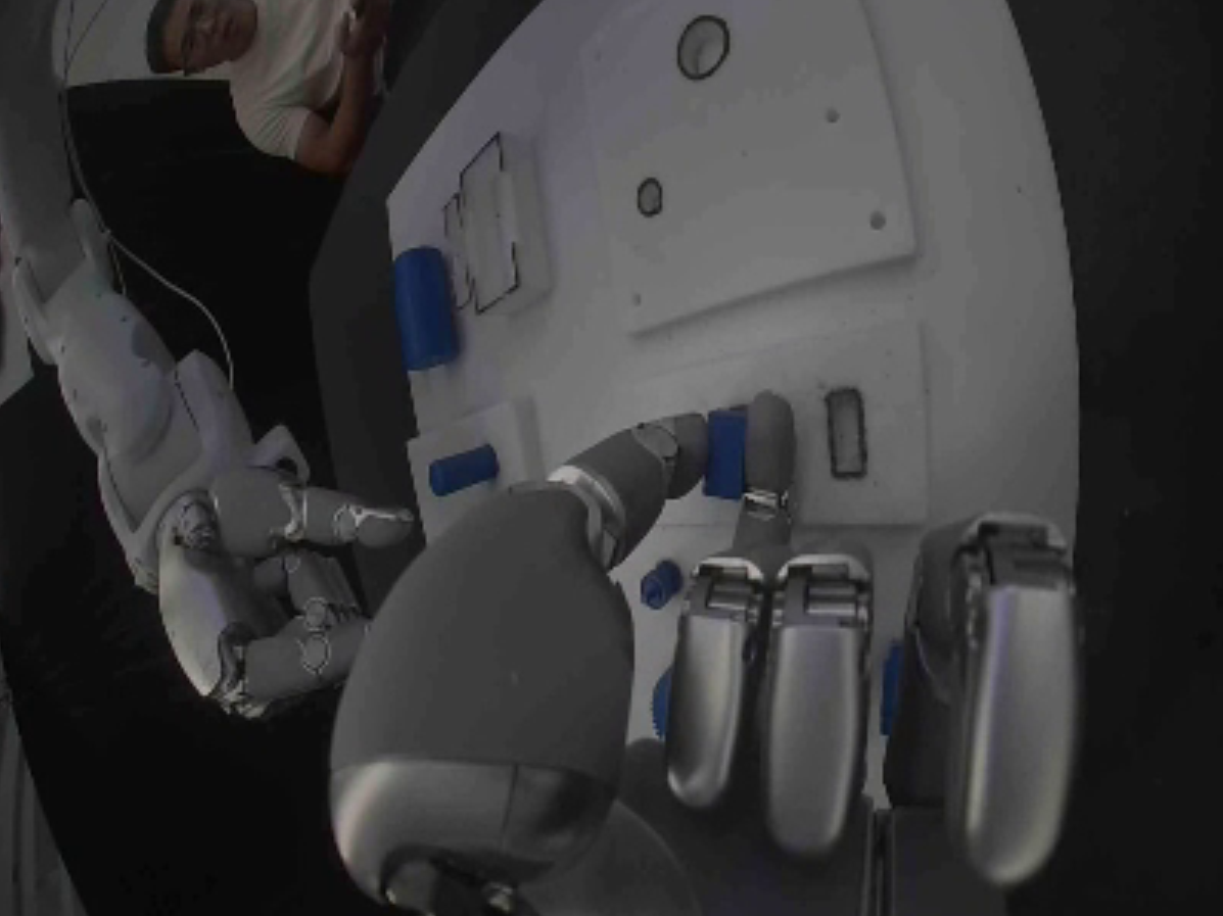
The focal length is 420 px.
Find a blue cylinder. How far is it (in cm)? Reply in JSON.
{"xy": [418, 274], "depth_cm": 20.7}
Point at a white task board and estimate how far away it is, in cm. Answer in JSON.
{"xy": [777, 166], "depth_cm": 11.2}
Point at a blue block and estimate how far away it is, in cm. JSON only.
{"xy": [724, 427], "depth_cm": 12.8}
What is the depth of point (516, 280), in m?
0.169
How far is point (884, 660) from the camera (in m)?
0.127
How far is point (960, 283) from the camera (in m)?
0.096
